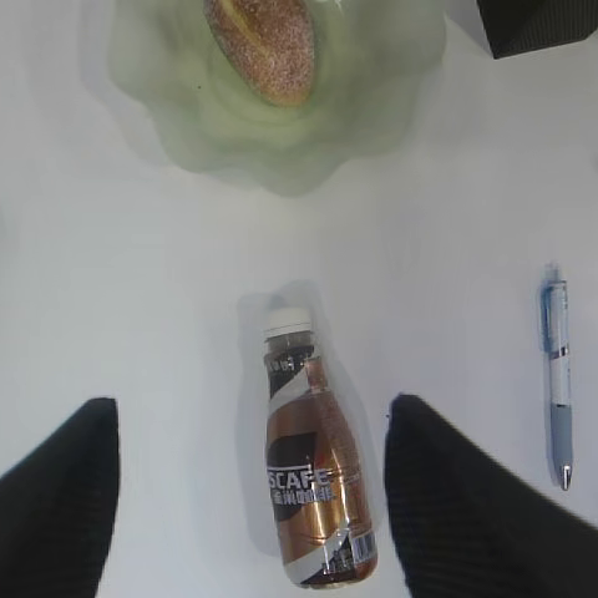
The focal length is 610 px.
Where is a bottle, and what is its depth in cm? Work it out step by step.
Pixel: (319, 498)
Edge pixels: (267, 455), (354, 440)
Size in pixels = √((354 - 267)² + (455 - 440)²) = 88 px
Actual size ≈ 5.5 cm
Distance from the camera = focal length × actual size / size in pixels = 610 × 5.5 / 88 = 38.1 cm
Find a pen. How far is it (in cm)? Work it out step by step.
Pixel: (555, 295)
Edge pixels: (554, 268), (562, 487)
Size in pixels = √((562 - 554)² + (487 - 268)²) = 219 px
Actual size ≈ 14.7 cm
Distance from the camera = focal length × actual size / size in pixels = 610 × 14.7 / 219 = 40.9 cm
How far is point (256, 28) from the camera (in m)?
0.393
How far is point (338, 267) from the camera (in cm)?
43.3
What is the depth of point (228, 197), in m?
0.439
